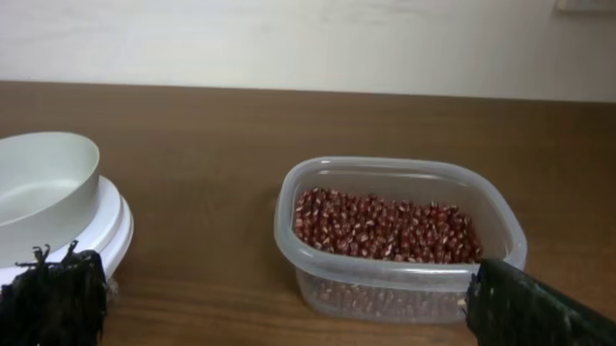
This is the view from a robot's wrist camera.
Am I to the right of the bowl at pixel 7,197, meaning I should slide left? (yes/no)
yes
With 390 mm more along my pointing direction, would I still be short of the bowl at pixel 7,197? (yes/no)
no
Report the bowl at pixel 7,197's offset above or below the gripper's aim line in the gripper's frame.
down 108 mm
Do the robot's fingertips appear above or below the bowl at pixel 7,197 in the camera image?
below
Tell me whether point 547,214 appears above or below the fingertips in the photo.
above
